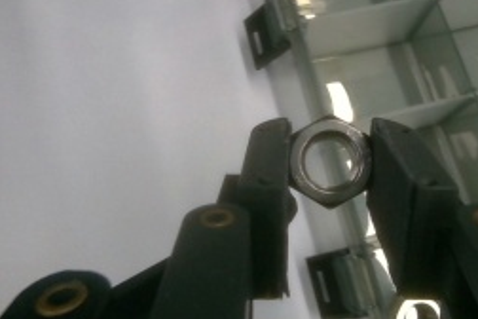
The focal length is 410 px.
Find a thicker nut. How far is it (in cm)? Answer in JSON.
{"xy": [329, 128], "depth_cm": 9.3}
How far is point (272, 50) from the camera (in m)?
0.194
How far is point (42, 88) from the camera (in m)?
0.202
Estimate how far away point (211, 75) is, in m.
0.210
